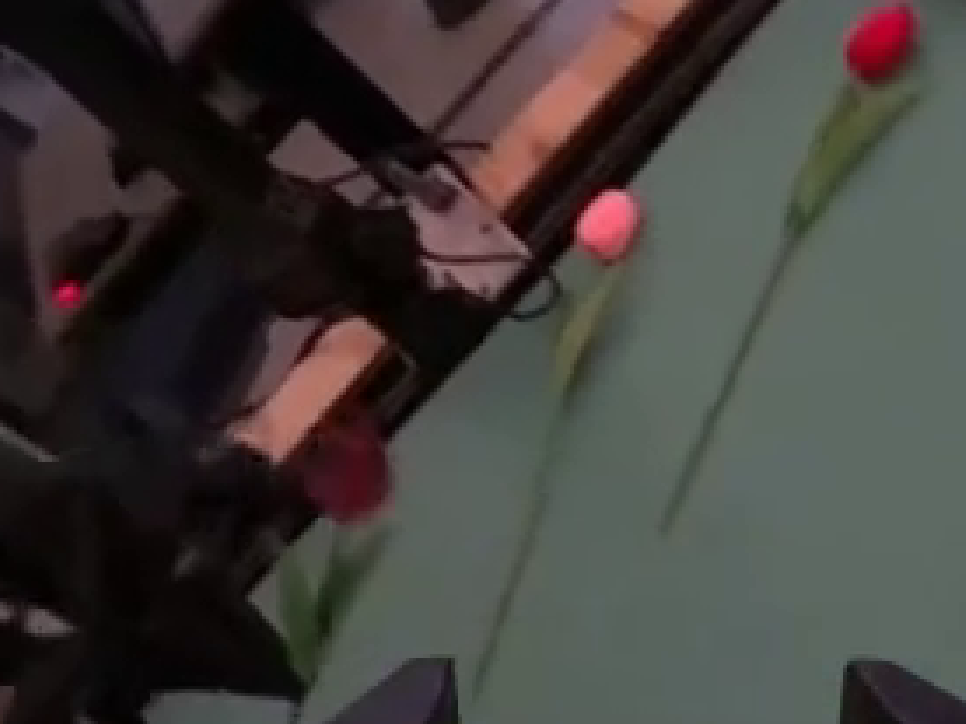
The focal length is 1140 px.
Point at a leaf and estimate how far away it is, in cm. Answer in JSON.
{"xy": [873, 106], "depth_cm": 64.2}
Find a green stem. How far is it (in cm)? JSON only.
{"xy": [687, 480], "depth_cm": 61.2}
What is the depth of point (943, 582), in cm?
49.5
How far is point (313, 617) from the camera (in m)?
0.762
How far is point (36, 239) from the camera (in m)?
1.311
